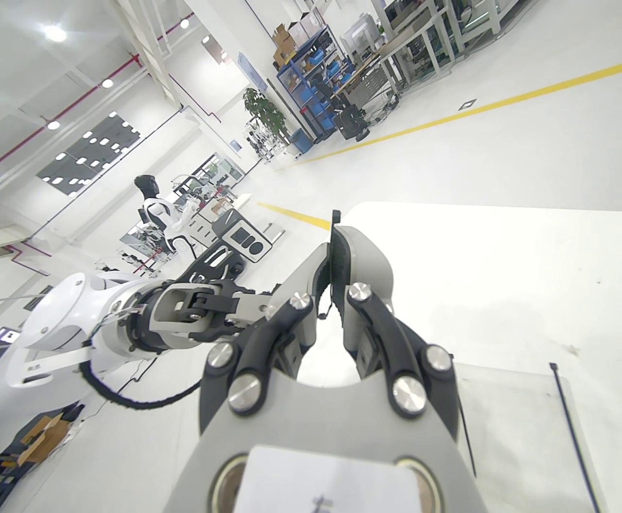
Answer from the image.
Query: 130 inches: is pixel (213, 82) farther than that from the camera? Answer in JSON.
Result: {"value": true}
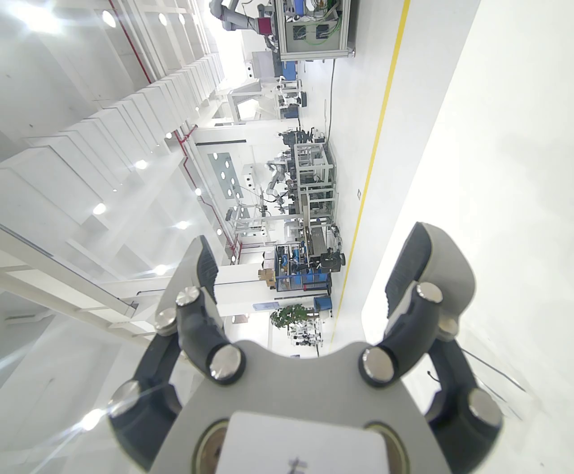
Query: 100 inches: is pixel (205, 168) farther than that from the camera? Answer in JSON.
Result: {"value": true}
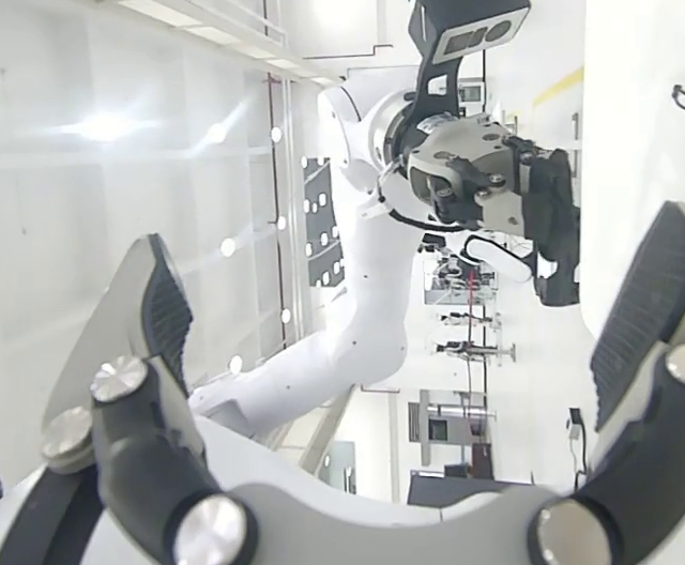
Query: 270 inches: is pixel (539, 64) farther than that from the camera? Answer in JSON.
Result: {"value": false}
